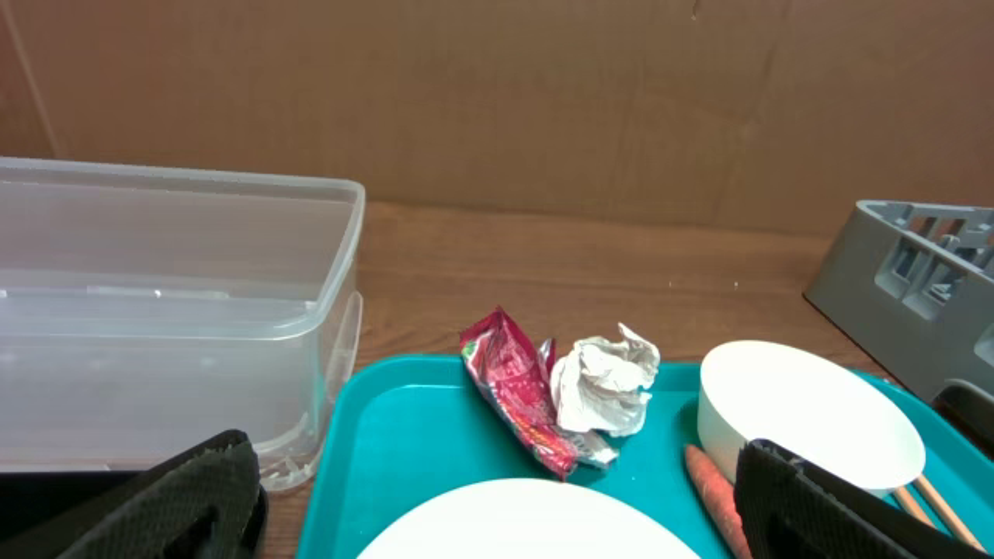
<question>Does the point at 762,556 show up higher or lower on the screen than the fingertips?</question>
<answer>lower</answer>
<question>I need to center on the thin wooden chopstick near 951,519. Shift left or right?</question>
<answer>right</answer>
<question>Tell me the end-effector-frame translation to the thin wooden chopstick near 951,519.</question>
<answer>right by 0.256 meters, down by 0.173 meters, forward by 0.125 meters</answer>
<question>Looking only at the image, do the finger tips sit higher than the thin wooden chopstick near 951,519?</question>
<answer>yes</answer>
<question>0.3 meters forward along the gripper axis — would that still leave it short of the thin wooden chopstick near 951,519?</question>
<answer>no</answer>
